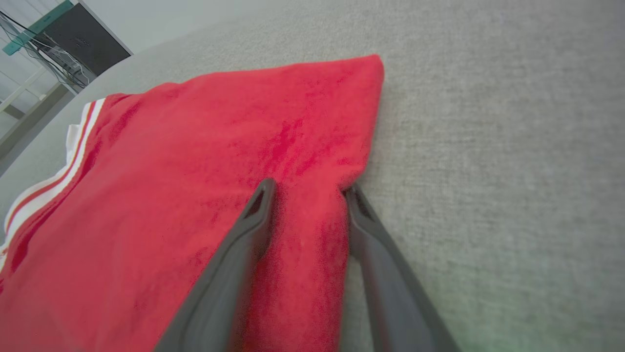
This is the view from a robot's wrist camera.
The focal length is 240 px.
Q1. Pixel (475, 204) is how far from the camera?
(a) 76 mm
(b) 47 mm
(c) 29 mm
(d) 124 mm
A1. a

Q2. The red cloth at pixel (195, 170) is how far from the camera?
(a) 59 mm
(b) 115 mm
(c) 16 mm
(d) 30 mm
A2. b

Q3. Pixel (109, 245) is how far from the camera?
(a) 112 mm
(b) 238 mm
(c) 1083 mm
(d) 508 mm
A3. a

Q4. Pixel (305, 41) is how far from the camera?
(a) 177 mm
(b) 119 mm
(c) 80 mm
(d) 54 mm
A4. a

